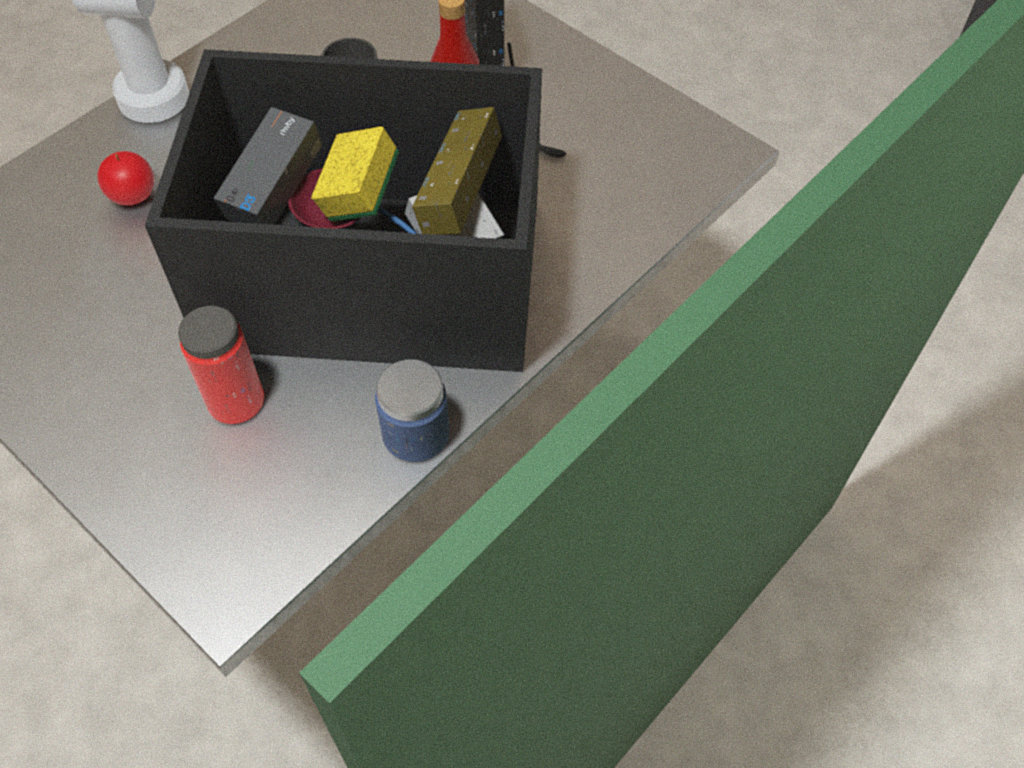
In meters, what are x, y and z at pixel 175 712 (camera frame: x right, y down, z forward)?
(-0.535, 0.522, 1.730)

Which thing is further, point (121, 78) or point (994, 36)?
point (121, 78)

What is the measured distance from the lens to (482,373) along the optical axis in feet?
4.10

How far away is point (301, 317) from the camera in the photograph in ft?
3.91

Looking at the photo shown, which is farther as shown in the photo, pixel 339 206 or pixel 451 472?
pixel 451 472

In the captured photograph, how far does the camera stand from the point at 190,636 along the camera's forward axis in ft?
3.55

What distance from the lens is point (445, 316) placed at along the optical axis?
3.839 ft

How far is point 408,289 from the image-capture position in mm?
1135

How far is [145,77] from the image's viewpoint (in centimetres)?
142.1

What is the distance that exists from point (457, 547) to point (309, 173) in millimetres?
789

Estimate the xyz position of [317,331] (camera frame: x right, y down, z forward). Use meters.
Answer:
(-0.217, -0.059, 1.213)

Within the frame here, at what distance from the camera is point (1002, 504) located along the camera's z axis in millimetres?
1936

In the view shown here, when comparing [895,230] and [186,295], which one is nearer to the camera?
[895,230]

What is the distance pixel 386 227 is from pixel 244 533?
17.13 inches

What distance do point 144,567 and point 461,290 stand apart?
17.07 inches

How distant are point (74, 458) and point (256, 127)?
17.28 inches

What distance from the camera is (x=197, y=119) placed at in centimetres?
117.9
